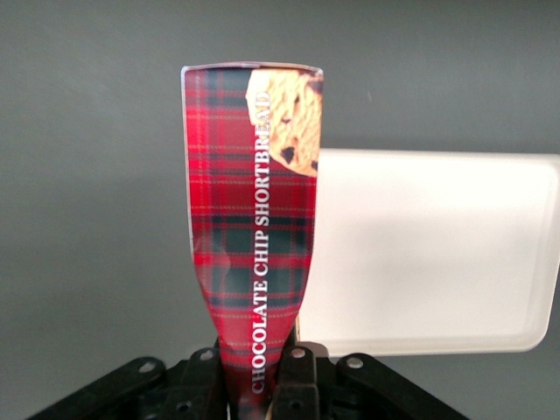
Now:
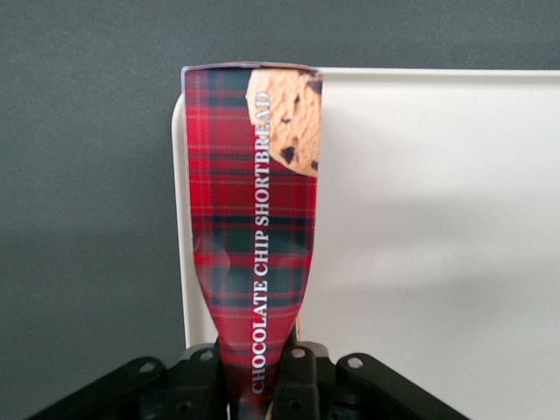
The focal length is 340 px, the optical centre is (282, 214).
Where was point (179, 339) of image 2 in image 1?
hidden
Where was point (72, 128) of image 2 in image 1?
hidden
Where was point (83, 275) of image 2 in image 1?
hidden
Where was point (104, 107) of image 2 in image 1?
hidden
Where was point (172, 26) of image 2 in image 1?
hidden
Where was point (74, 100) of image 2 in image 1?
hidden
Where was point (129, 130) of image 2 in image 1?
hidden
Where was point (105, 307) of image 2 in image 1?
hidden
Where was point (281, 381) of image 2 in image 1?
on the gripper
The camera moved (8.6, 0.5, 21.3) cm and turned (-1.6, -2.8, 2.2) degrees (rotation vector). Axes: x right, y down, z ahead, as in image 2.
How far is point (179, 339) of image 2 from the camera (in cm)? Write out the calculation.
Match in image 1: hidden, so can't triangulate
Estimated depth ≈ 22.8 cm
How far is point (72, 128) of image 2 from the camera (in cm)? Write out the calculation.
Match in image 1: hidden, so can't triangulate
Estimated depth ≈ 19.8 cm
